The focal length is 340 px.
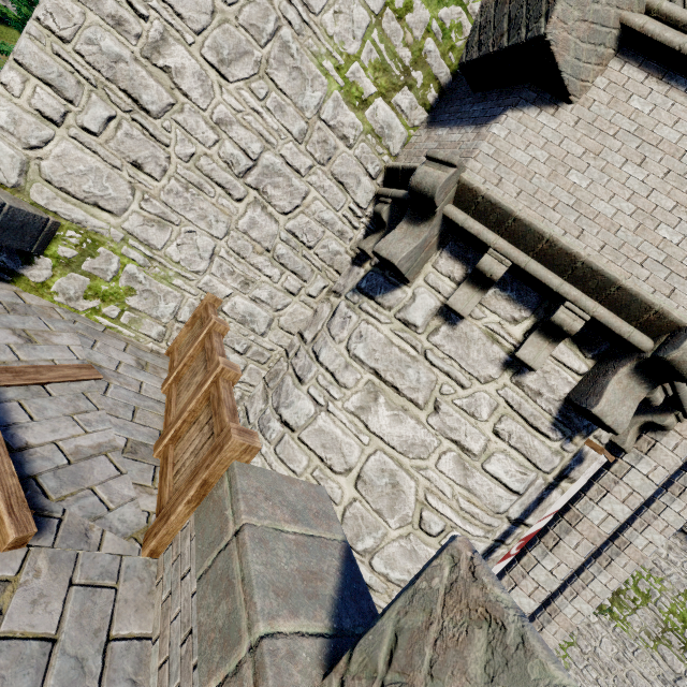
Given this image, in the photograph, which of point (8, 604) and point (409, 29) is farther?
point (409, 29)

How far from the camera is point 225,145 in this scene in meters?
4.56

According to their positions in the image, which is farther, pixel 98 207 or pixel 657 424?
pixel 657 424

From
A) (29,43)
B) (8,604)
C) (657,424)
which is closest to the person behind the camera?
(8,604)

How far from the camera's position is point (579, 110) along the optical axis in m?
3.89

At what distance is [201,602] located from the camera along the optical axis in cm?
205

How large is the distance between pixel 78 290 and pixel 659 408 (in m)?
8.12

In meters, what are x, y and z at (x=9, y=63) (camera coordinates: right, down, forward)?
(-3.67, -3.07, 3.77)

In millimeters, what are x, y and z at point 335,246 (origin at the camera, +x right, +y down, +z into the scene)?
(-134, -1623, 5738)

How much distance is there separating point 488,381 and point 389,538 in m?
2.56

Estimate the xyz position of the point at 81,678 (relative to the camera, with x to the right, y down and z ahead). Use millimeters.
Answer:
(-1438, 1838, 1882)

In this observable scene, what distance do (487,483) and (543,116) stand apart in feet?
14.9

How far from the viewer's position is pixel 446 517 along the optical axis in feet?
15.1

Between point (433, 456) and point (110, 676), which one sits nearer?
point (110, 676)

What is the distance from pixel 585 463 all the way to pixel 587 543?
1.15m

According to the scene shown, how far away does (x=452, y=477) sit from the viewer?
15.1 feet

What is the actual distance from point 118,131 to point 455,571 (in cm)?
540

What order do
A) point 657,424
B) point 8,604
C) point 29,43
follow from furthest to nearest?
point 657,424 → point 29,43 → point 8,604

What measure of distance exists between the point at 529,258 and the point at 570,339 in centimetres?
117

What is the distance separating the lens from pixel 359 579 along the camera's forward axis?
7.77ft

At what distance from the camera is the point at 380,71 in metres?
4.87

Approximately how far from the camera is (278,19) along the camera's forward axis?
4.21m

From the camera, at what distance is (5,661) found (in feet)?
5.75
